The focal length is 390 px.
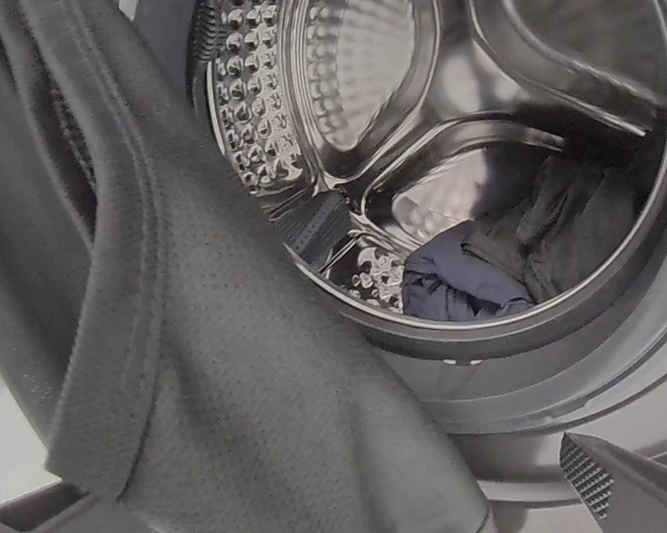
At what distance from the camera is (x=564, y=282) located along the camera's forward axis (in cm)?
24.6

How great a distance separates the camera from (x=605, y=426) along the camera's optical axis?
0.158 m

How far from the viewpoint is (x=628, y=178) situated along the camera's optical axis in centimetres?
21.4

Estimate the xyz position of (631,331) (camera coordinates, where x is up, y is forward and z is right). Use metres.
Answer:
(-0.027, 0.128, 0.116)

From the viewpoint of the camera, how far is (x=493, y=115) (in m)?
0.366

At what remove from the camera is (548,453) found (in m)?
0.188

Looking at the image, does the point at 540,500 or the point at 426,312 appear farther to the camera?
the point at 426,312

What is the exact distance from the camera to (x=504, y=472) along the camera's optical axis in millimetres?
212

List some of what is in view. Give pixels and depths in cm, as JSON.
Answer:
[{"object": "drum", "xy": [427, 40], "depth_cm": 35.8}]

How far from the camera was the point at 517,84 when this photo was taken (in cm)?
33.4

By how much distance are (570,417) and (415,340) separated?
125mm

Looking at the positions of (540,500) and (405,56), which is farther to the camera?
(405,56)

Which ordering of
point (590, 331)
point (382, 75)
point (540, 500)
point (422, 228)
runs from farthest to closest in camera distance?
1. point (422, 228)
2. point (382, 75)
3. point (540, 500)
4. point (590, 331)

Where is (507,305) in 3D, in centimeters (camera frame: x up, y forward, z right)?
(-3.0, 27.6, 13.0)

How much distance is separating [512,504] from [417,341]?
130mm

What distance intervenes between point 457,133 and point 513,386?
0.990 feet

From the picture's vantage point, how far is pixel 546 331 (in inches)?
8.20

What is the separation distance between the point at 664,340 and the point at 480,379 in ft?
0.363
